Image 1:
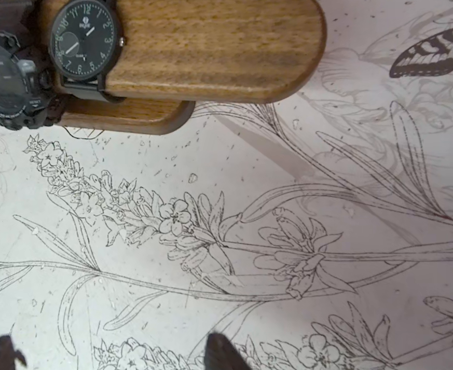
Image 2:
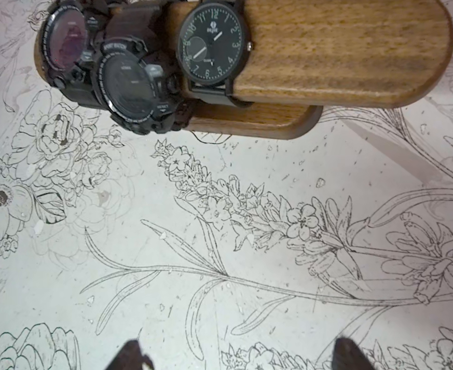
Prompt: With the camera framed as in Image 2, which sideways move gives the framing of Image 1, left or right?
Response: Right

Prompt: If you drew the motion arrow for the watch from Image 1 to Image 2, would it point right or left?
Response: Right

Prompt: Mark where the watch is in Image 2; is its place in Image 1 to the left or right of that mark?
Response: Left

